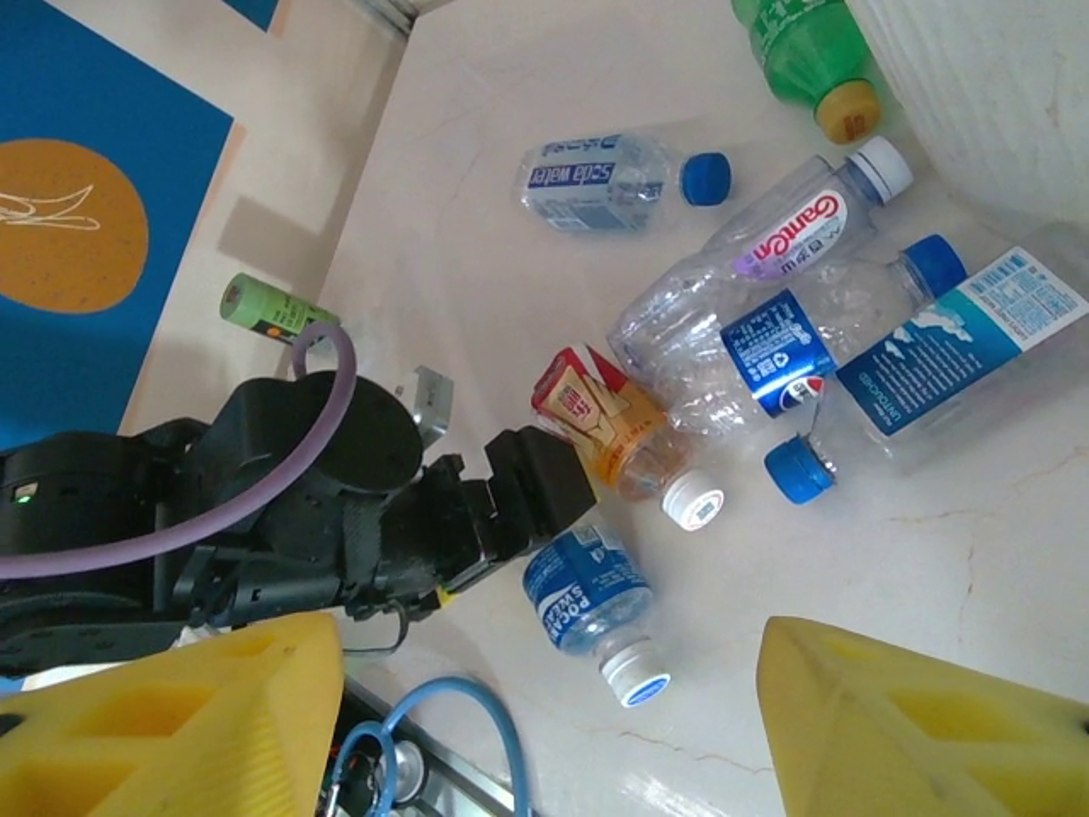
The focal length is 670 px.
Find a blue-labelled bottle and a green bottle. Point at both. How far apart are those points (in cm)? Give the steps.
Blue-labelled bottle: at (591, 596), depth ≈ 35.5 cm
Green bottle: at (810, 50), depth ≈ 37.3 cm
Gap across the image ≈ 32.6 cm
Depth gap = 37.3 - 35.5 = 1.8 cm
Total distance = sqrt(gap across the image^2 + depth gap^2) = sqrt(32.6^2 + 1.8^2) = 32.6 cm
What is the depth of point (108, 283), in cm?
66.2
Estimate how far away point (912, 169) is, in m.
0.365
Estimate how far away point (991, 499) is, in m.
0.302
